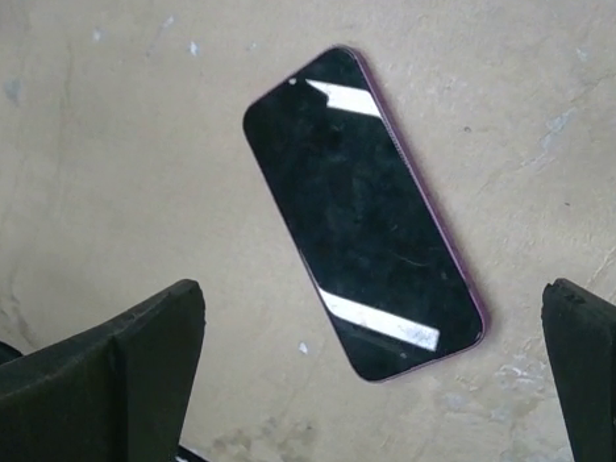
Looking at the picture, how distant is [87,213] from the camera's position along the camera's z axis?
36.7 centimetres

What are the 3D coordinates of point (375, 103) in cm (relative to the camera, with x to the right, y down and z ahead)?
(3.0, -5.6, 24.9)

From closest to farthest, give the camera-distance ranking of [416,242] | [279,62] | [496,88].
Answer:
1. [496,88]
2. [416,242]
3. [279,62]

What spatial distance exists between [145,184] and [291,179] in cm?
10.4

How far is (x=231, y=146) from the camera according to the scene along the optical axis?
0.988ft

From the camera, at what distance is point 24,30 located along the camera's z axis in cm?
37.0

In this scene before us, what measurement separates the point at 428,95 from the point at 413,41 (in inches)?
0.94

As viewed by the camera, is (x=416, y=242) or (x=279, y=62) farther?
(x=279, y=62)

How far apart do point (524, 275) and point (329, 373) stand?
4.44 inches

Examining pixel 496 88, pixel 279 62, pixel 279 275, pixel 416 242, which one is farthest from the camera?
pixel 279 275

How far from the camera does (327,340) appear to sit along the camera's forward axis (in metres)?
0.288

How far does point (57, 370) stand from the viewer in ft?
0.302

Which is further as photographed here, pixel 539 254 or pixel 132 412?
pixel 539 254

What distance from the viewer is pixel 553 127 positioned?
8.50 inches

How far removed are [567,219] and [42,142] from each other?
316 millimetres

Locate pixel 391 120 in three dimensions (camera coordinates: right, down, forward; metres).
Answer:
(0.038, -0.049, 0.252)

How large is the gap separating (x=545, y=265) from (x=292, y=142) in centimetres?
12.7

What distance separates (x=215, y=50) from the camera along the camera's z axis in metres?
0.297

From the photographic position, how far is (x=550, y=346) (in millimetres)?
137

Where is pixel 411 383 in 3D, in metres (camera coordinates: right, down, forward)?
(0.049, 0.073, 0.267)

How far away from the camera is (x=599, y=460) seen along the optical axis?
0.348 feet

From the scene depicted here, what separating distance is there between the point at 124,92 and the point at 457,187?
0.199 meters

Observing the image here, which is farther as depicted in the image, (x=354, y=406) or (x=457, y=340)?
(x=354, y=406)
